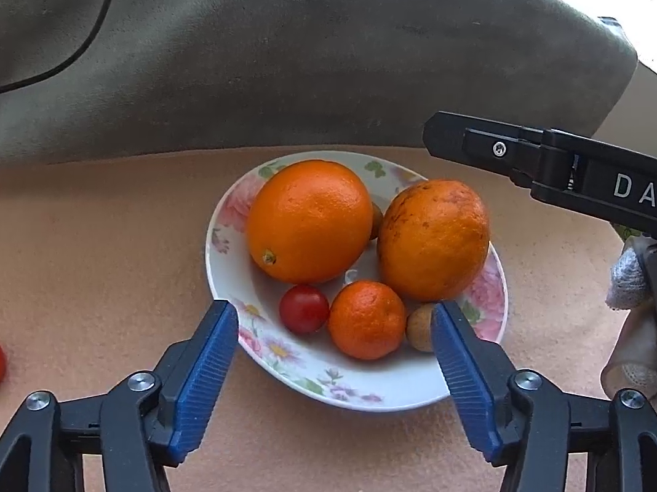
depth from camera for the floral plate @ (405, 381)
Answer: Maybe 0.167 m.
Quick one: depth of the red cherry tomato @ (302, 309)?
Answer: The depth is 0.181 m.
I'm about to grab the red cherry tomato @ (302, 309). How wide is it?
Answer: Something like 0.025 m.
